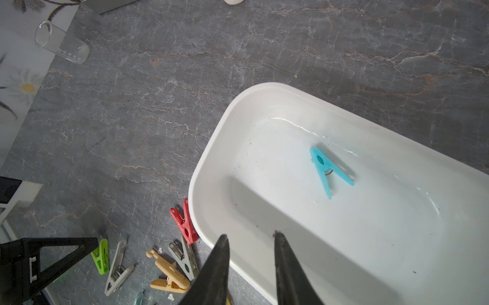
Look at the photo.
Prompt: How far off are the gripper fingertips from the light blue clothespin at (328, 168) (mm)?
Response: Approximately 134 millimetres.

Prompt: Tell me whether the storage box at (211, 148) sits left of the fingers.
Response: Yes.

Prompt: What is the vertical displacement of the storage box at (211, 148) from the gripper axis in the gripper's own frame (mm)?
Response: 9 millimetres up.

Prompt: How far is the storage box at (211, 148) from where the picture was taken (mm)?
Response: Approximately 177 millimetres.

